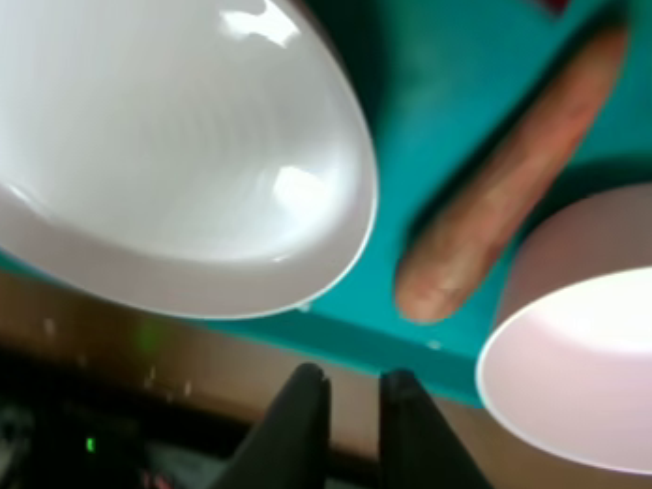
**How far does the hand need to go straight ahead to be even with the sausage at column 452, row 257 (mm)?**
Approx. 98 mm.

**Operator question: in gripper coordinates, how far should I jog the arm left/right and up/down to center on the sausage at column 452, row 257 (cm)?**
Right 3.2 cm and down 4.0 cm.

